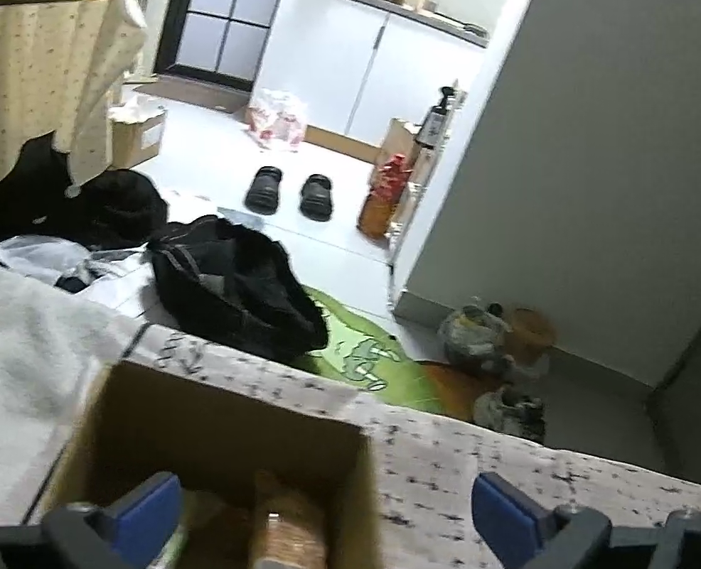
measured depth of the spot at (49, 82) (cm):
82.1
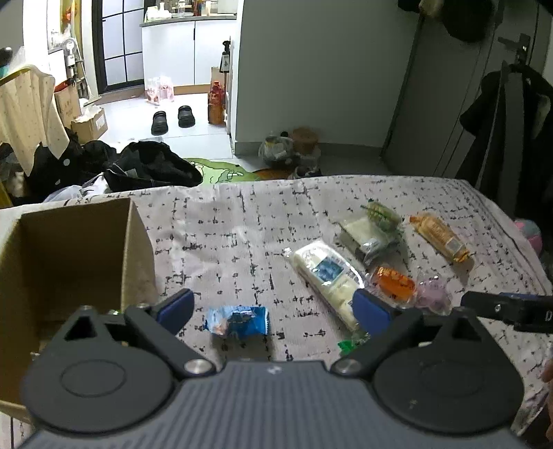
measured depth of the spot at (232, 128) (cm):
134.0
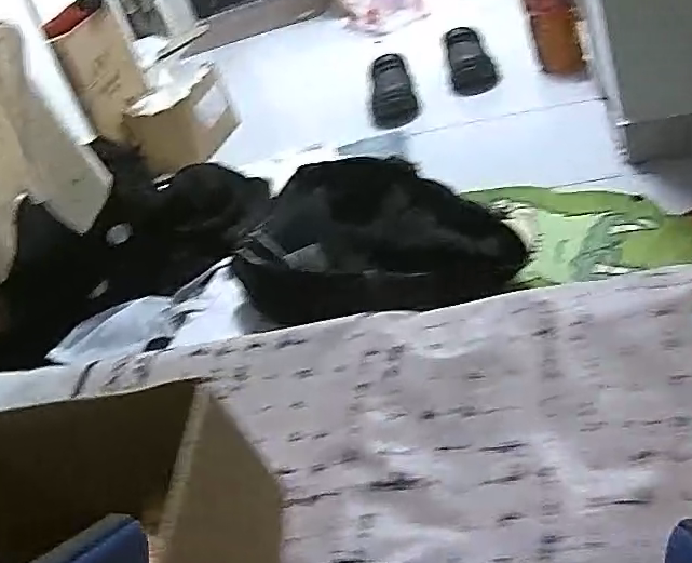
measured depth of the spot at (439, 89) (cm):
182.3
